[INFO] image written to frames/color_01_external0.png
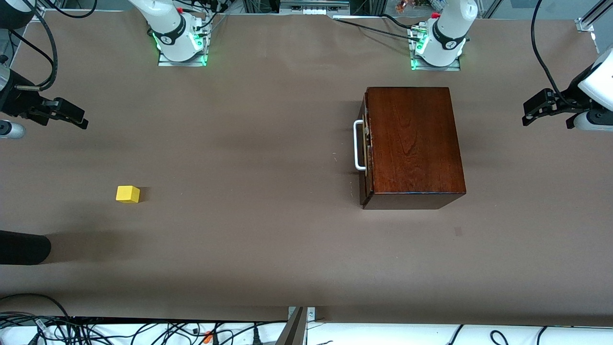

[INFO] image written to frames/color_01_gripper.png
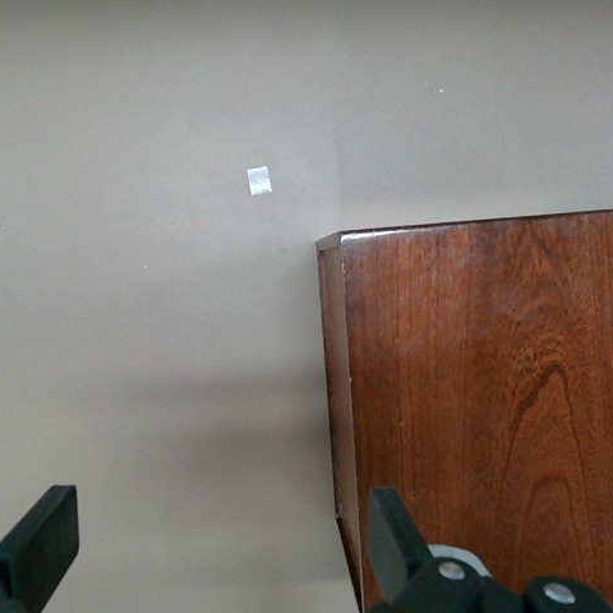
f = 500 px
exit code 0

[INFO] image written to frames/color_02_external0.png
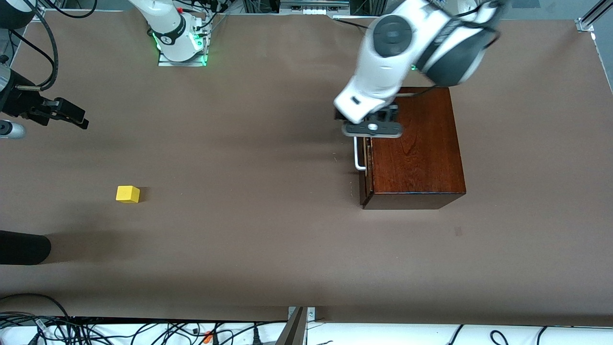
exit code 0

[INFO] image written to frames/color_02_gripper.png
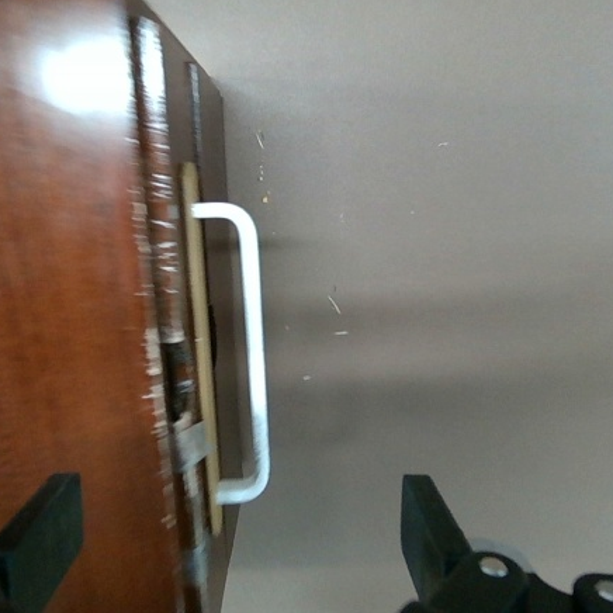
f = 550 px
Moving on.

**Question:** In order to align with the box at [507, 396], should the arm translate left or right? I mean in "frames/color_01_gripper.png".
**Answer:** right

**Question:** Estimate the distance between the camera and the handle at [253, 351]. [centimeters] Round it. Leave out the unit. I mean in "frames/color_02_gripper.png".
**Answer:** 29

